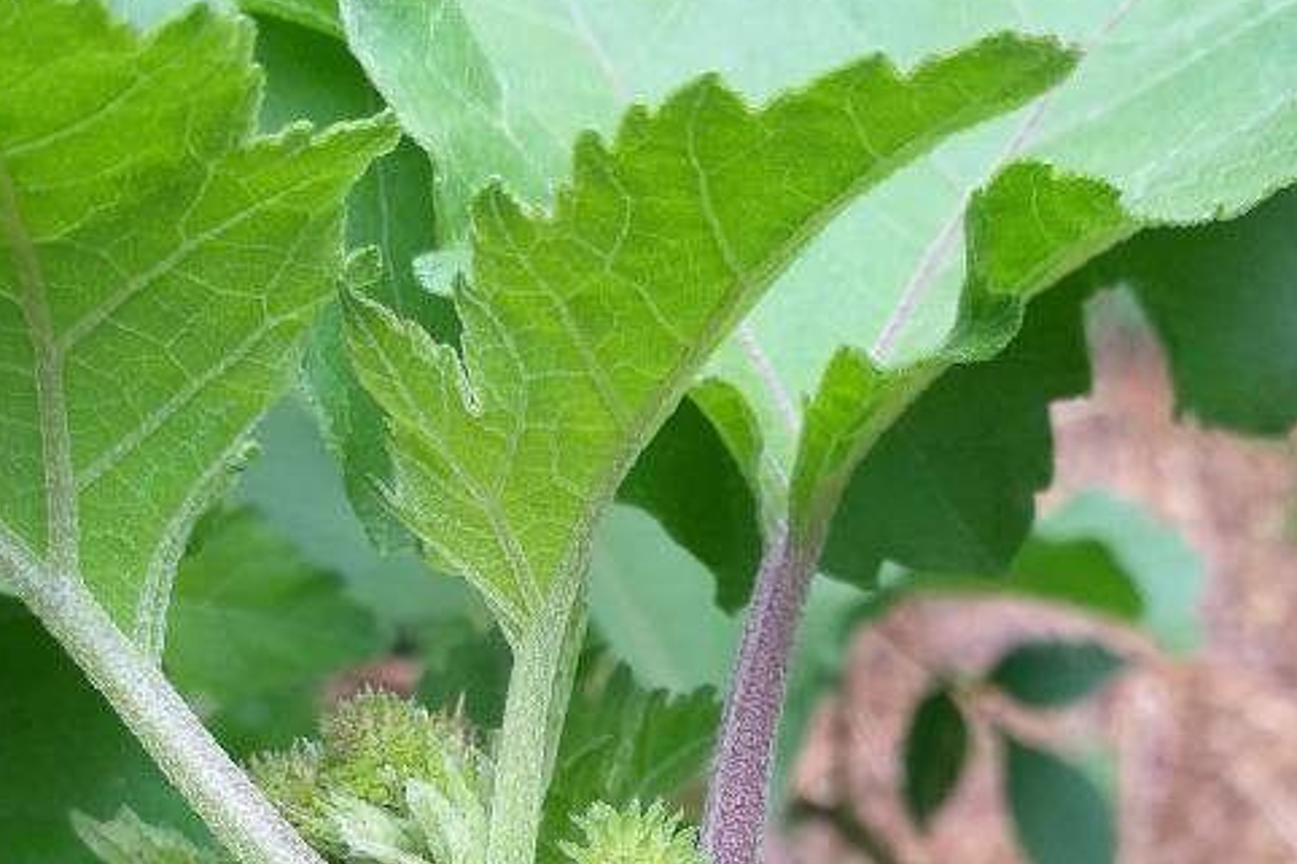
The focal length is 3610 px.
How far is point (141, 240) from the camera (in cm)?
20.3
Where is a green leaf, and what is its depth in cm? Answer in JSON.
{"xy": [631, 297], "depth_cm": 20.1}
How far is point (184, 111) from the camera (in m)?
0.195
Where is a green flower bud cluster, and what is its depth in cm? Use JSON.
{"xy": [394, 854], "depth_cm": 21.2}
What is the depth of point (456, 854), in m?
0.212
